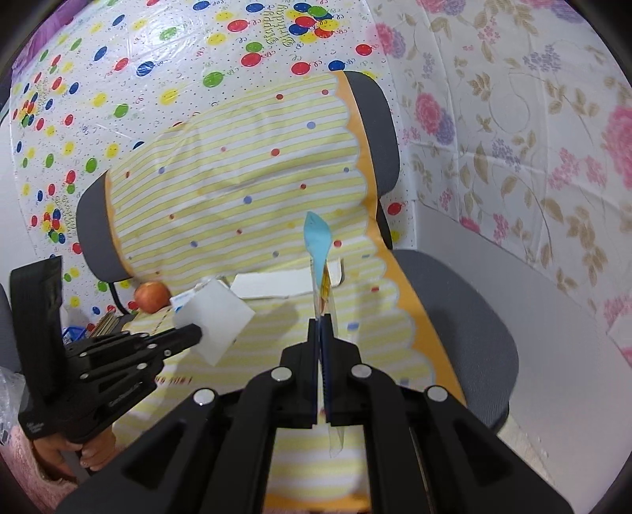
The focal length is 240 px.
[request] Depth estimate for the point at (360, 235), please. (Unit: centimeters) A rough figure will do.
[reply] around 47 centimetres
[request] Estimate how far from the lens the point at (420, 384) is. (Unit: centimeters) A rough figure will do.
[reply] around 19 centimetres
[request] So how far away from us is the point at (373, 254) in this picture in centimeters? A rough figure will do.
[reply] around 42 centimetres
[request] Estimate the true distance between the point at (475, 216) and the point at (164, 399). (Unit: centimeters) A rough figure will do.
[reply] around 66 centimetres
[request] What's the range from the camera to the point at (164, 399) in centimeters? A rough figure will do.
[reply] around 23 centimetres
